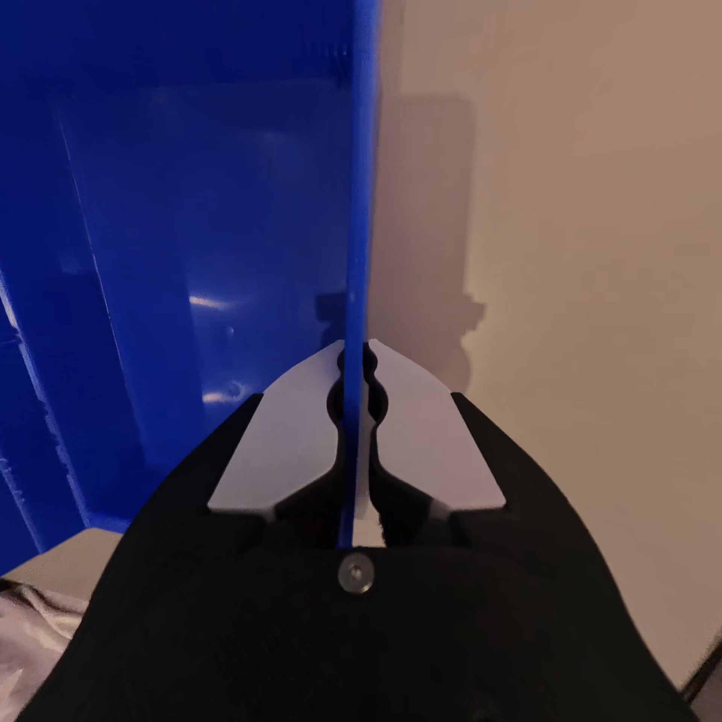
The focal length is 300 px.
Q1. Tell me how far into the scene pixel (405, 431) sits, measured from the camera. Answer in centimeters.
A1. 8.3

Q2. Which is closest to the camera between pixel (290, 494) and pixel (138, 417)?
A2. pixel (290, 494)

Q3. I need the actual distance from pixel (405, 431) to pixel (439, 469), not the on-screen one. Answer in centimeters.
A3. 1.4

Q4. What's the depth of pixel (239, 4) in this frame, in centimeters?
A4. 10.7

